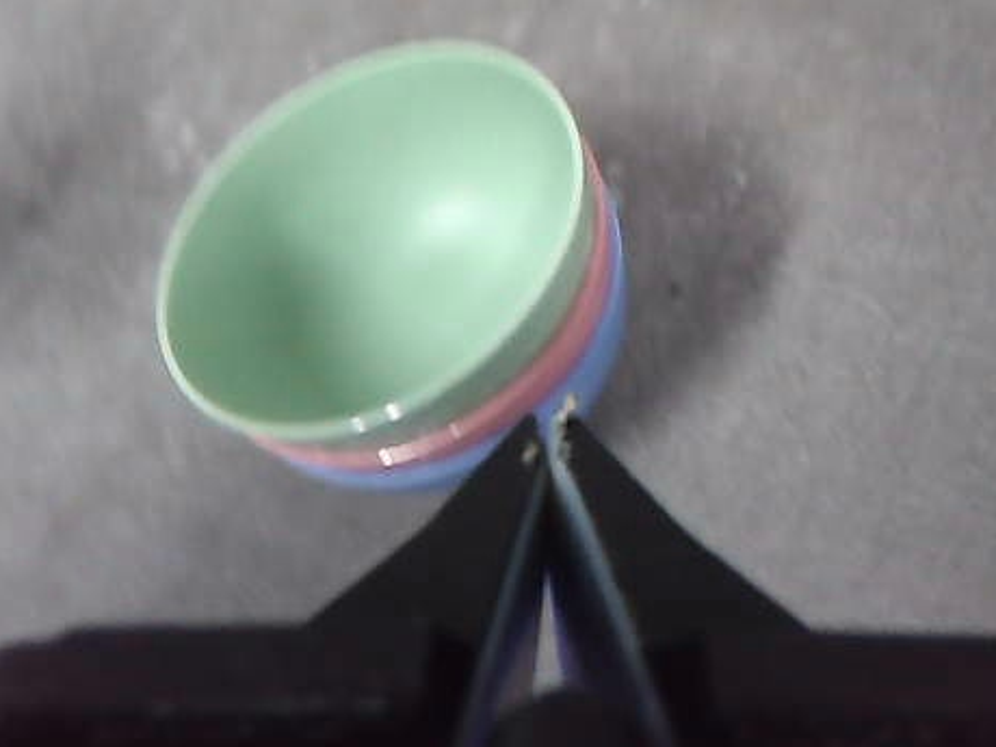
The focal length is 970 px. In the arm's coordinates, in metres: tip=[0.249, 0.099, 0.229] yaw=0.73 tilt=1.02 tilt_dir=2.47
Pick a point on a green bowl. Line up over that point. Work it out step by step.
Green bowl: at (379, 237)
Going straight down, the gripper lands at: (729, 732)
Gap right in the picture: about -0.114 m
Gap up in the picture: about 0.173 m
Picture right, in the arm's axes = (cos(yaw), sin(yaw)) = (cos(0.73), sin(0.73)) = (0.745, 0.667)
Picture up, in the arm's axes = (-sin(yaw), cos(yaw)) = (-0.667, 0.745)
Move = gap right * picture right + gap up * picture up = -0.114 * (0.745, 0.667) + 0.173 * (-0.667, 0.745) = (-0.200, 0.053) m
New position = tip + move = (0.249, 0.099) + (-0.200, 0.053) = (0.049, 0.152) m
Length of the move = sqrt((-0.200)^2 + 0.053^2) = 0.207 m
Lined up to begin with (within 0.02 m)? 0.207 >= 0.02, so no
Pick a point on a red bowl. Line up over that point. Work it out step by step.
Red bowl: at (587, 302)
Going straight down, the gripper lands at: (729, 732)
Gap right in the picture: about -0.023 m
Gap up in the picture: about 0.106 m
Picture right, in the arm's axes = (cos(yaw), sin(yaw)) = (cos(0.73), sin(0.73)) = (0.745, 0.667)
Picture up, in the arm's axes = (-sin(yaw), cos(yaw)) = (-0.667, 0.745)
Move = gap right * picture right + gap up * picture up = -0.023 * (0.745, 0.667) + 0.106 * (-0.667, 0.745) = (-0.088, 0.064) m
New position = tip + move = (0.249, 0.099) + (-0.088, 0.064) = (0.161, 0.163) m
Length of the move = sqrt((-0.088)^2 + 0.064^2) = 0.109 m
Lined up to begin with (within 0.02 m)? 0.109 >= 0.02, so no
